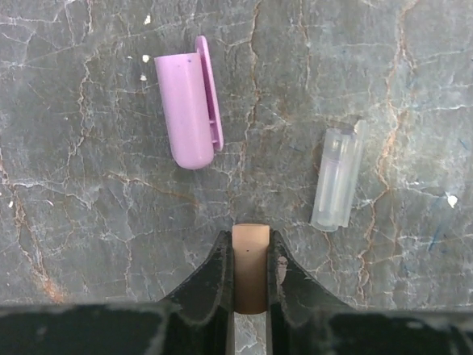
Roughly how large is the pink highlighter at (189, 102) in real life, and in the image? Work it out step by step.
Real size ≈ 3.8 cm
Opposite edges: (181, 54), (201, 167)
Apparent size = √((201 − 181)² + (167 − 54)²) = 115 px
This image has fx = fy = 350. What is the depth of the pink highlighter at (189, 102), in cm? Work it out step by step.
Distance from the camera = focal length × real size ÷ apparent size = 350 × 3.8 ÷ 115 = 11.6 cm
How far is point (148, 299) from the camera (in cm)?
17.9
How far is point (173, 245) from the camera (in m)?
0.164
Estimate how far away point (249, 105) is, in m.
0.135
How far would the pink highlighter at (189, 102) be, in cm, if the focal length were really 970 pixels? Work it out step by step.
Distance from the camera = focal length × real size ÷ apparent size = 970 × 3.8 ÷ 115 = 32.1 cm
